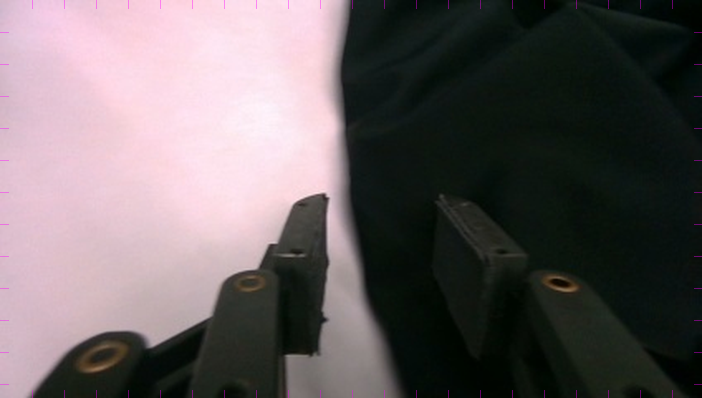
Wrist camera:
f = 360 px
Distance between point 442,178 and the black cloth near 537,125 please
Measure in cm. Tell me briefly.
Straight line: 3.1 cm.
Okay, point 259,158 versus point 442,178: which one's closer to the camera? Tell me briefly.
Point 442,178 is in front.
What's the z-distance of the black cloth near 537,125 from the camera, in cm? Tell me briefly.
The camera is 10.2 cm from the black cloth near 537,125.
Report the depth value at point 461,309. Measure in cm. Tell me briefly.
I'd estimate 8.1 cm.
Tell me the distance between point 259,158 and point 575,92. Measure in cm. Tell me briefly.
Roughly 10.2 cm.
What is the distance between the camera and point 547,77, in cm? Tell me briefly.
Maybe 10.5 cm.
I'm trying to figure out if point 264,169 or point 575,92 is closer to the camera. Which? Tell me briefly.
Point 575,92 is in front.
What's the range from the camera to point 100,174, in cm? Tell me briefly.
Around 12.0 cm.
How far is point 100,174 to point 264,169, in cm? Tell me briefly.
I'd say 5.4 cm.
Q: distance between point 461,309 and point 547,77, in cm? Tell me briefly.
Close to 7.3 cm.
